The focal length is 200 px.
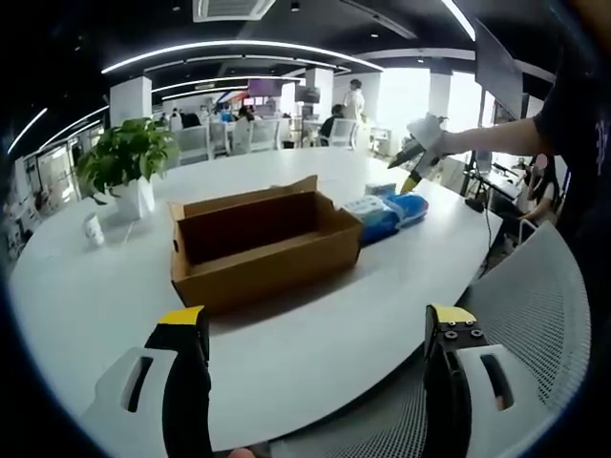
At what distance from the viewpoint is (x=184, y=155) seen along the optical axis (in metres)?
2.009

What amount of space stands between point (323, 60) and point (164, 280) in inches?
259.80

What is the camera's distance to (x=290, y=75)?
229.25 inches

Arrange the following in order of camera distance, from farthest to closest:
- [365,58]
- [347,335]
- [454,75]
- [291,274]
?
1. [365,58]
2. [454,75]
3. [291,274]
4. [347,335]

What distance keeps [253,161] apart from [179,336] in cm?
98.9

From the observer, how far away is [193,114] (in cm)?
200.2

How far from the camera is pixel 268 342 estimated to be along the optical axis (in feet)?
0.743

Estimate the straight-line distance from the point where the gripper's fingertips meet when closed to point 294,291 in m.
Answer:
0.193

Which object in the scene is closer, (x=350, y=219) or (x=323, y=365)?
(x=323, y=365)

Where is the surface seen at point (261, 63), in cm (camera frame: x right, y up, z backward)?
(-160.9, 479.4, -458.7)

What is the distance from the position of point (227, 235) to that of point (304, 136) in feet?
14.102

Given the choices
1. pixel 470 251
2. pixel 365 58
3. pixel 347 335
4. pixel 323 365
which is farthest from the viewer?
pixel 365 58

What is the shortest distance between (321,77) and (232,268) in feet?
22.797

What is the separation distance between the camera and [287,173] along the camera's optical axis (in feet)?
2.611

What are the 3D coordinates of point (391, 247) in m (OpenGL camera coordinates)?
(0.168, -0.056, -0.412)

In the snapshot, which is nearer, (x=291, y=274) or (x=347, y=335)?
(x=347, y=335)

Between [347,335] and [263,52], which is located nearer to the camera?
[347,335]

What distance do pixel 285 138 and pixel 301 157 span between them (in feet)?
12.550

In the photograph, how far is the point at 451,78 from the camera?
123.15 inches

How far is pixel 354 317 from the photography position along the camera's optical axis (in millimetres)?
267

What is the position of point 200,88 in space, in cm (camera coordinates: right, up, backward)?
(-376.2, 439.6, -479.1)

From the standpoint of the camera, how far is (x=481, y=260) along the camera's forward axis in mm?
365

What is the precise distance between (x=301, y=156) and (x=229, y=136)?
2.306 metres

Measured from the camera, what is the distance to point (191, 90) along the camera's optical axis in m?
4.667

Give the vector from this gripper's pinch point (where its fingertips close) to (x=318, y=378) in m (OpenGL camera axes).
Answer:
(0.007, -0.135, -0.063)

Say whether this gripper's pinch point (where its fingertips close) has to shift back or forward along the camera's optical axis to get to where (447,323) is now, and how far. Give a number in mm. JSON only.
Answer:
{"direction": "back", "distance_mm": 48}

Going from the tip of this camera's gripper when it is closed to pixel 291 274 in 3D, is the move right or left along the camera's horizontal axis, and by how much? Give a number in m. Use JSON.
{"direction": "left", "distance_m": 0.030}
